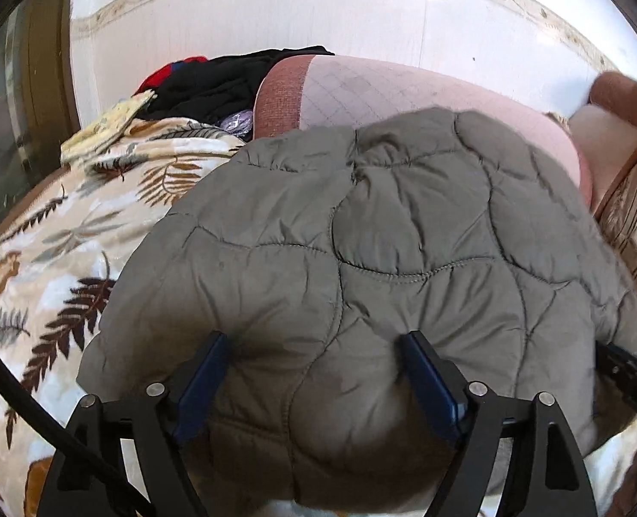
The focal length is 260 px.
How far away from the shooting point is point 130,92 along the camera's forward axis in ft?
2.003

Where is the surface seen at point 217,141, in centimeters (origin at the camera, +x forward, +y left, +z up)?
(41.0, 17.7, 20.7)

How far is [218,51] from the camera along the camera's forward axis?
1.757 feet

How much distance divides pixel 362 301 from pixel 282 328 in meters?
0.039

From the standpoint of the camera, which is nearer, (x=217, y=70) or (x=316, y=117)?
(x=316, y=117)

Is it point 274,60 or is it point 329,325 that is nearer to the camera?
point 329,325

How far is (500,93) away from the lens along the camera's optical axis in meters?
0.499

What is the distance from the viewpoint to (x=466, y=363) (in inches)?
3.65

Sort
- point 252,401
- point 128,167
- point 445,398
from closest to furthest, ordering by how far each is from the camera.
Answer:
1. point 445,398
2. point 252,401
3. point 128,167

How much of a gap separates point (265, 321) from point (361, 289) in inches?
1.88

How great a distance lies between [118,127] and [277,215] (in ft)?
1.954

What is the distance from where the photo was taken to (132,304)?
0.114m

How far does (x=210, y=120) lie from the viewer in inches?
17.77

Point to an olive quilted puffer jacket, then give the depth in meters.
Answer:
(404, 218), 0.141 meters

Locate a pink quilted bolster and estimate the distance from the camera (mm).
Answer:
[382, 94], 371 mm

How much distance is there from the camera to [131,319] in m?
0.109

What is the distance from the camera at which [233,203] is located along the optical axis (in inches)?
6.67

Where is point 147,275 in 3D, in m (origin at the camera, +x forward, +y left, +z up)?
(0.125, 0.096, -0.009)

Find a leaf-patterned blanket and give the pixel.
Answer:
(61, 278)

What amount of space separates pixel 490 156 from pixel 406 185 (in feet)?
0.268
